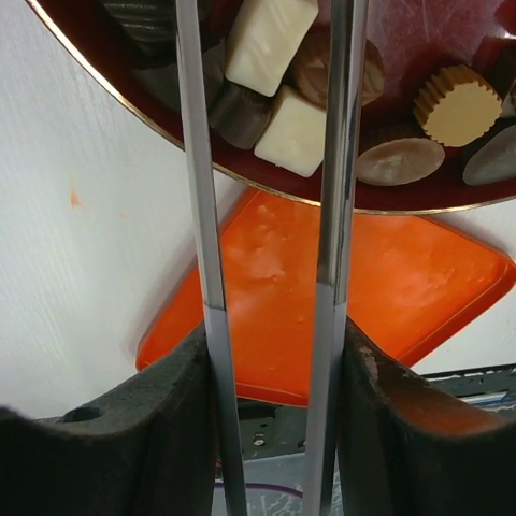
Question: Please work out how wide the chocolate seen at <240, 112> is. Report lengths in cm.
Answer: 1.9 centimeters

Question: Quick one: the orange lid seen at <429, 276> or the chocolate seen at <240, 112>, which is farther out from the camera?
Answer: The orange lid

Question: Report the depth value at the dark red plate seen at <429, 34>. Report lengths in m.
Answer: 0.169 meters

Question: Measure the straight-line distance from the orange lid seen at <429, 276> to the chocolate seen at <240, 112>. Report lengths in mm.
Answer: 170 millimeters

